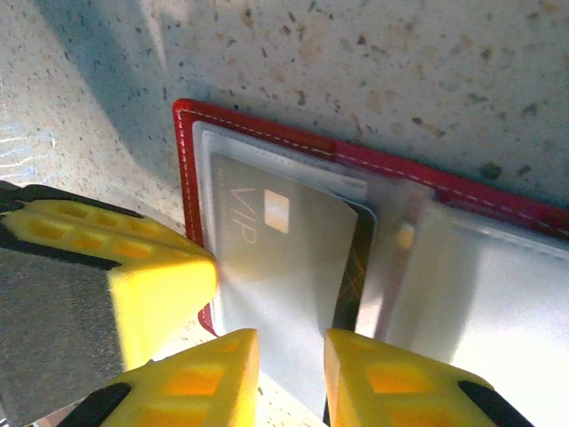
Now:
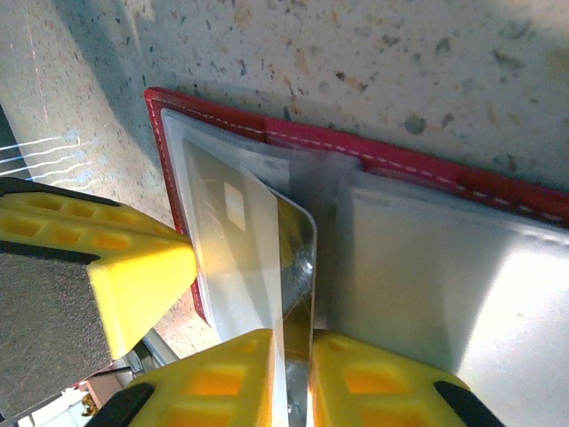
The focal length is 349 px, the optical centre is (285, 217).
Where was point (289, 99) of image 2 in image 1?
[354, 133]
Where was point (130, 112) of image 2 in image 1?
[138, 122]
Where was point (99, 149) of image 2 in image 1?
[83, 155]
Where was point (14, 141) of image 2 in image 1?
out of view
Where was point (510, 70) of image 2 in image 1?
out of view
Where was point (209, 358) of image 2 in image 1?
on the gripper
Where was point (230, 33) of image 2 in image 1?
[291, 64]
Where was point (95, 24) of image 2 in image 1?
[103, 28]
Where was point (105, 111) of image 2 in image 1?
[101, 117]
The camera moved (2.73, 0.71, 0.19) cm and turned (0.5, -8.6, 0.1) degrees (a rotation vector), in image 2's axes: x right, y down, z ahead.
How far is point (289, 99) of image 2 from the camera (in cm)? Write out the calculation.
Match in image 1: (354, 133)
Lens distortion: small
Corrected for the turn = (354, 133) rotated by (-0.5, 8.6, -0.1) degrees = (410, 133)
Parallax in x = 410 - 289 = 121 px
Pixels from centre = 410 - 285 = 125 px
Depth = (focal length × move right - pixels from centre × move ahead) / parallax = (349 × 2.73 - 125 × 0.19) / 121 = (952.77 - 23.75) / 121 = 929.02 / 121 = 7.7 cm
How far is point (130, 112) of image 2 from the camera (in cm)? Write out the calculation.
Match in image 1: (138, 122)
Lens distortion: small
Corrected for the turn = (138, 122) rotated by (-0.5, 8.6, -0.1) degrees = (197, 130)
Parallax in x = 197 - 130 = 67 px
Pixels from centre = 197 - 285 = -88 px
Depth = (focal length × move right - pixels from centre × move ahead) / parallax = (349 × 2.73 - (-88) × 0.19) / 67 = (952.77 - (-16.72)) / 67 = 969.49 / 67 = 14.5 cm
